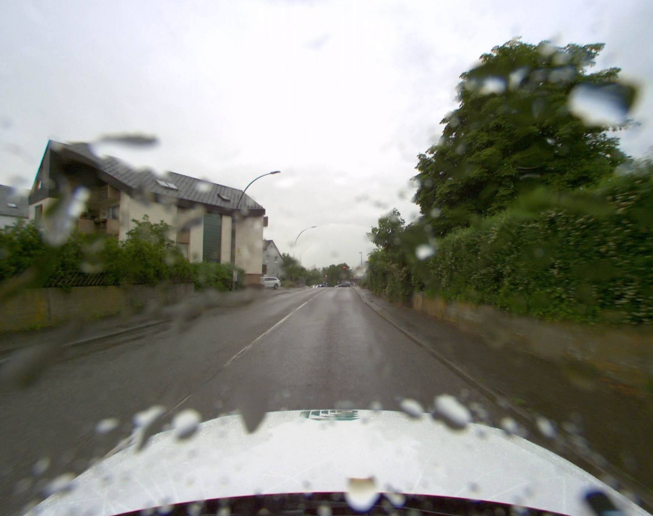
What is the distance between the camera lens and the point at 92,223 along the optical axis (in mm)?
28110

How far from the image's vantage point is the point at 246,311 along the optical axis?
16023 mm

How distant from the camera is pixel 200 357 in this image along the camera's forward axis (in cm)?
686

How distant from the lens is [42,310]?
934cm

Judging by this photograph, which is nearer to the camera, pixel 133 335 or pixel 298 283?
pixel 133 335

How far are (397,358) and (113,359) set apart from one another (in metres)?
5.35

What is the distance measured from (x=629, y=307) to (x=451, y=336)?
412 cm

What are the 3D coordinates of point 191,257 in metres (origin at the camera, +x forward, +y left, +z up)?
(31.14, 11.75, 0.04)

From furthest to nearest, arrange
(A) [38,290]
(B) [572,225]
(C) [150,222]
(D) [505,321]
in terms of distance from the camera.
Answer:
(C) [150,222] → (A) [38,290] → (D) [505,321] → (B) [572,225]

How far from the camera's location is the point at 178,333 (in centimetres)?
968

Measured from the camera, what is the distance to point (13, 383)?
202 inches

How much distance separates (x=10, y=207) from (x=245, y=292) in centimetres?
2755

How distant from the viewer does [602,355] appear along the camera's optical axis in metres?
5.04

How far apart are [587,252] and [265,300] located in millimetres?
21251

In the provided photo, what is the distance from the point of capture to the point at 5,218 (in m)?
35.5

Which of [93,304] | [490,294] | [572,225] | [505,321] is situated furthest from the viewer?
[93,304]

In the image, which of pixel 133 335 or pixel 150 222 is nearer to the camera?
pixel 133 335

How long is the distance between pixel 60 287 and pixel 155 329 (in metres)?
2.82

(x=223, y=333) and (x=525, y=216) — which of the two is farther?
(x=223, y=333)

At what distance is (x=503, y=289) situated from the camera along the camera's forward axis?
7632 millimetres

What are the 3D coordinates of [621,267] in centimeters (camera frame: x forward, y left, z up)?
(456, -371, -12)

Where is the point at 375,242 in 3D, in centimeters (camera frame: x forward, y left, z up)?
(1891, -255, 80)

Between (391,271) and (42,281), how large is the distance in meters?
16.3
